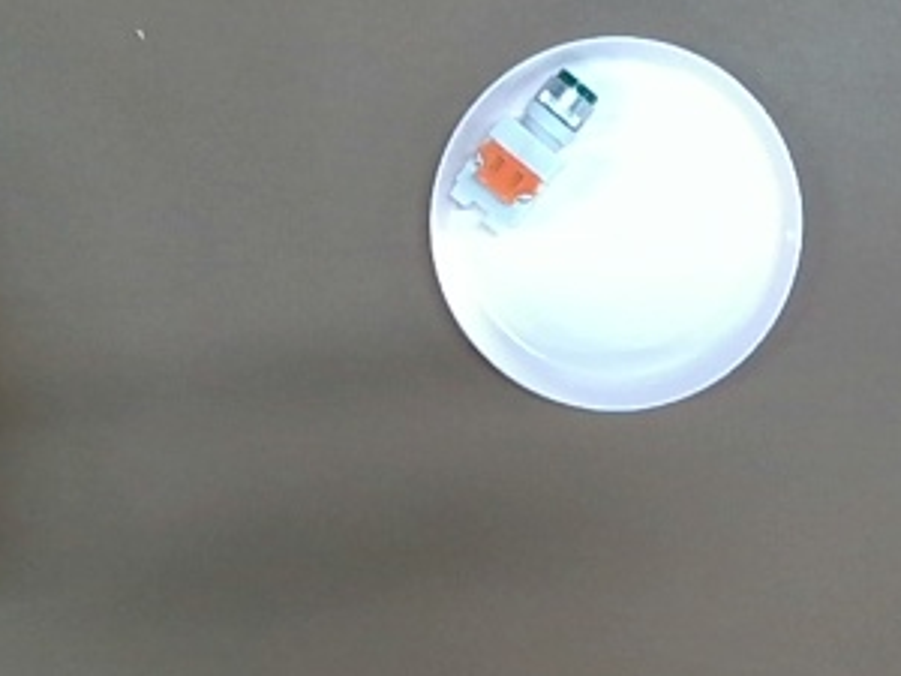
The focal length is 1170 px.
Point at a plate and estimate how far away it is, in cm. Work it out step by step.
Position in the image: (656, 283)
Edge pixels: (617, 37), (617, 413)
Span in the image = 413 - 37 = 376 px
Physical span ≈ 18.7 cm
Distance = focal length * physical span / span in the image = 1170 * 18.7 / 376 = 58.2 cm
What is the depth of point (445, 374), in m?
0.604
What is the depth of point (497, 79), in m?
0.583
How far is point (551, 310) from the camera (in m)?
0.597
